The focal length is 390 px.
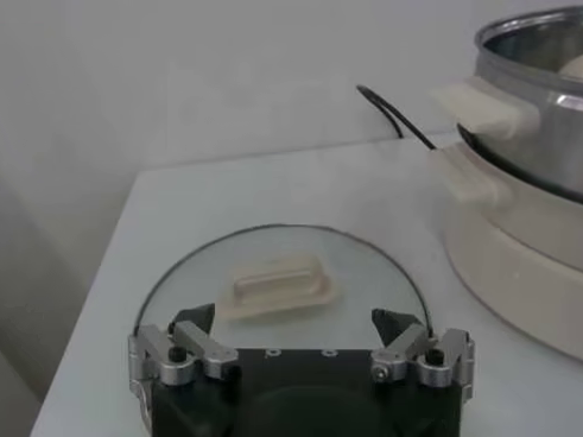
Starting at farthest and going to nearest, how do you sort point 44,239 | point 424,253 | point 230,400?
point 44,239 → point 424,253 → point 230,400

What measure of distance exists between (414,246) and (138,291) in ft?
1.027

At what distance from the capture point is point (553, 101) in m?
0.258

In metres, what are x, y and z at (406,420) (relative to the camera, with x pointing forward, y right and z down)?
(0.126, 0.037, 0.065)

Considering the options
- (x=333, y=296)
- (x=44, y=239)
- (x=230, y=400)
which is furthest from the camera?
(x=44, y=239)

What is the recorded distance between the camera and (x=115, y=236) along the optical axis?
1.620 feet

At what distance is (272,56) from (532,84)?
388mm

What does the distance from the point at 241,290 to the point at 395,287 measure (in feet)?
0.523

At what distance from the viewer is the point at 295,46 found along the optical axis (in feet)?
1.865

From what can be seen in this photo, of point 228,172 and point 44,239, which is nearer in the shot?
point 228,172

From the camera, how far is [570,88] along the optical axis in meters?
0.249

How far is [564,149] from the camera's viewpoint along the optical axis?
26.2 centimetres

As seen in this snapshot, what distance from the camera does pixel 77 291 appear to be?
0.761 meters

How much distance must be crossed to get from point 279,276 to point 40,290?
2.082 feet

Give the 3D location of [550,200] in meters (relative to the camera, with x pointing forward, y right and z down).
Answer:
(0.280, 0.181, -0.013)

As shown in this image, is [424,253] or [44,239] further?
[44,239]

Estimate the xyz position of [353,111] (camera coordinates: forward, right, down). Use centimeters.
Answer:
(63.5, 9.8, -17.3)

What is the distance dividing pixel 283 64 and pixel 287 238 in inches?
10.80

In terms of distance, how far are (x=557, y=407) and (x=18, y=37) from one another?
72.1 centimetres

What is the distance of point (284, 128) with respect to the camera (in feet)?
2.082

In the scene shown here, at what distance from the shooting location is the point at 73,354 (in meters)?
0.353

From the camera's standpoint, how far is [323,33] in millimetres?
564

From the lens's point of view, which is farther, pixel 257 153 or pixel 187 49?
pixel 257 153
